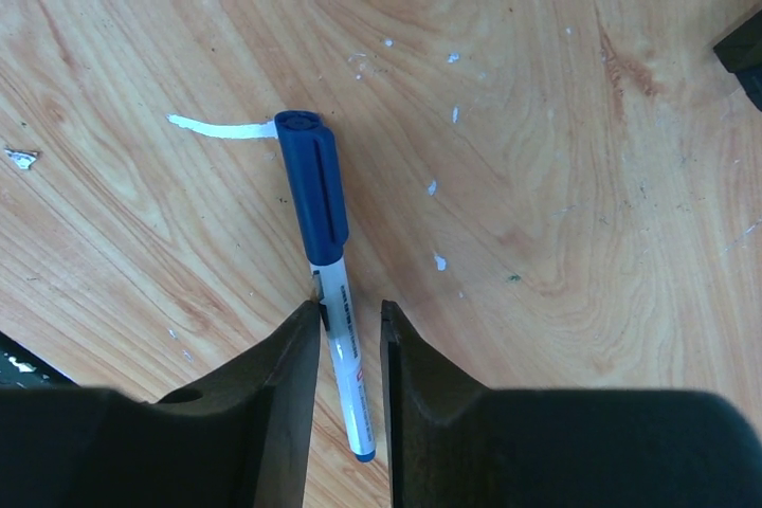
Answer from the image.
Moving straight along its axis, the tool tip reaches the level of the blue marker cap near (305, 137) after 1 cm.
